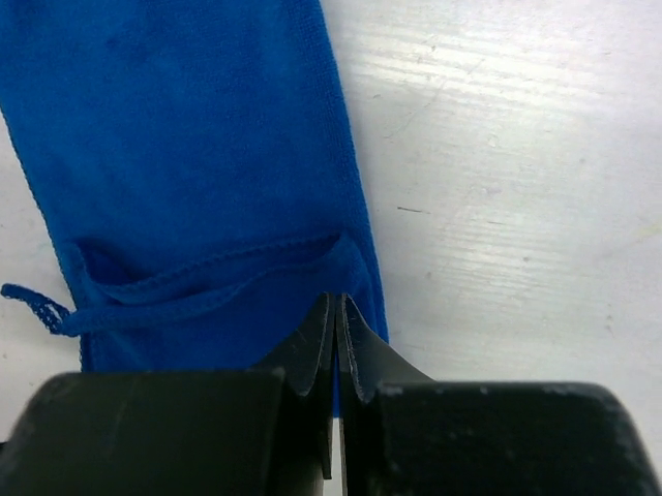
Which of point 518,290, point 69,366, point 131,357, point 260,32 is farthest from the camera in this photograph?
point 69,366

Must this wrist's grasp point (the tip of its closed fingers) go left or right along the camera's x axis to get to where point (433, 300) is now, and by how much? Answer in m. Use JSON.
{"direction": "right", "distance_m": 0.042}

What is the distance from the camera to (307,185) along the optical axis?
0.162m

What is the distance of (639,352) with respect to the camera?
17.3 centimetres

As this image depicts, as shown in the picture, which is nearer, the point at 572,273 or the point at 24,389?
the point at 572,273

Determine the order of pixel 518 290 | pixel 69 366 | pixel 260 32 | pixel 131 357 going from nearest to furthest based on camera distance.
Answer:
pixel 260 32 → pixel 518 290 → pixel 131 357 → pixel 69 366

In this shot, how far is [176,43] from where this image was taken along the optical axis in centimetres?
15.1

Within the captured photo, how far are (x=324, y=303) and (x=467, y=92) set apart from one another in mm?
93

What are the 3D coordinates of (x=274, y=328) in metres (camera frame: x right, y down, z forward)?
(-0.029, 0.033, 0.182)

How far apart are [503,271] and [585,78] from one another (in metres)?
0.077

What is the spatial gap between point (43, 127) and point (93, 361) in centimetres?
10.9

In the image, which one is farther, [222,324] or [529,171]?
[222,324]

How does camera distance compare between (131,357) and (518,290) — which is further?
(131,357)

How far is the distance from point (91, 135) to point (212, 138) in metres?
0.053

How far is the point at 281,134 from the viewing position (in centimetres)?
15.7

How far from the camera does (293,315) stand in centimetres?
18.0

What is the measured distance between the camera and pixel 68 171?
0.569 ft

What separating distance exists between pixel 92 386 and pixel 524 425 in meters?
0.035

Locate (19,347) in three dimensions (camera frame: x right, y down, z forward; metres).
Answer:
(-0.171, 0.050, 0.214)

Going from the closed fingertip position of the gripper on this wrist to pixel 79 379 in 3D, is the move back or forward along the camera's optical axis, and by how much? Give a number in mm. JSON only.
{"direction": "back", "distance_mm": 116}

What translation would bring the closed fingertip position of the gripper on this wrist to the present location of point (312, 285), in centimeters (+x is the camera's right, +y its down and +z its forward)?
(-1.0, -0.5, 2.4)

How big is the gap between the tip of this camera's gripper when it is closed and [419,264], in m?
0.044

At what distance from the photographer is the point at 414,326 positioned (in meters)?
0.182

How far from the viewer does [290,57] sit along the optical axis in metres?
0.147

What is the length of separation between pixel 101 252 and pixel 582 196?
0.674 ft

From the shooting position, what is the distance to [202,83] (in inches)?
6.07

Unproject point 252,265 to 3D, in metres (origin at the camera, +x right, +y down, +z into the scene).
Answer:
(-0.037, 0.005, 0.176)
